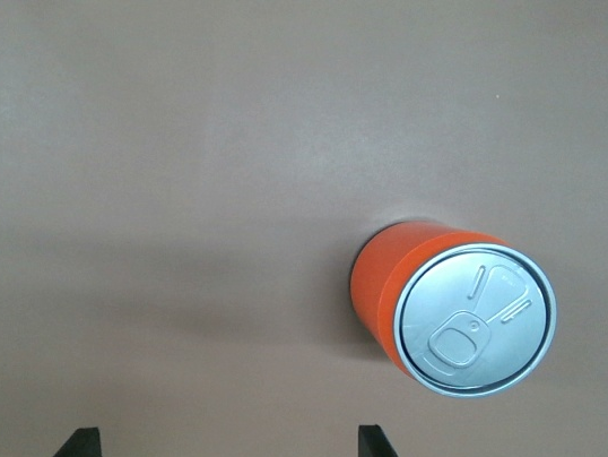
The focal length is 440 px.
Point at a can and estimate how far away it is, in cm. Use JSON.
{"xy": [458, 308], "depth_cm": 44.8}
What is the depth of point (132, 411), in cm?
71.0
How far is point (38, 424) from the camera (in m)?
0.722
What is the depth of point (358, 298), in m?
0.595
